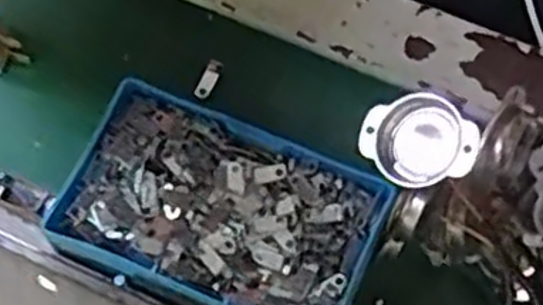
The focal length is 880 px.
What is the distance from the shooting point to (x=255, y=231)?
1.107 feet

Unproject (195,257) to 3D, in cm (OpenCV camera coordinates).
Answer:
(-2.9, 3.9, 33.4)

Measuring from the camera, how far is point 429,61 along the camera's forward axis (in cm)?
36.9

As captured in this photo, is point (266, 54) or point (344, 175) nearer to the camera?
point (344, 175)

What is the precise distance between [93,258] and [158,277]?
2.5 centimetres

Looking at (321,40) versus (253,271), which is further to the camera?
(321,40)

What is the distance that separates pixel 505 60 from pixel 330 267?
0.12 m

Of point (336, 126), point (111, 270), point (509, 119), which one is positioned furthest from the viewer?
point (336, 126)

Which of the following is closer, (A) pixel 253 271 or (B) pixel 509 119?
(B) pixel 509 119

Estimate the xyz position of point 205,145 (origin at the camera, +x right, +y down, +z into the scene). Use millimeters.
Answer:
(-26, -3, 342)

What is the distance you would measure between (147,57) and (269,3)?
0.190 ft

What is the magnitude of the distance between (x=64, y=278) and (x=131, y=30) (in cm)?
11.5

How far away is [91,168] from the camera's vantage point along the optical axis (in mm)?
337

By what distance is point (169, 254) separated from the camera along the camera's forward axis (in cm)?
33.3

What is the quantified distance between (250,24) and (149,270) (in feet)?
0.38

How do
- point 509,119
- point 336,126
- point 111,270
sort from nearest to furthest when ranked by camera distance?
point 509,119
point 111,270
point 336,126

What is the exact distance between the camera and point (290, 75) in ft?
1.22

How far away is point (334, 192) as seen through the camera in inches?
13.31

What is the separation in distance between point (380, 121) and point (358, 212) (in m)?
0.07

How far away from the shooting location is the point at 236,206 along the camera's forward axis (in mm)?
340

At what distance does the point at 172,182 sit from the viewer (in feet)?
1.11

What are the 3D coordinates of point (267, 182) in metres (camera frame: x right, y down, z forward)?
(-0.001, 0.011, 0.340)

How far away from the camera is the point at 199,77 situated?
1.216ft
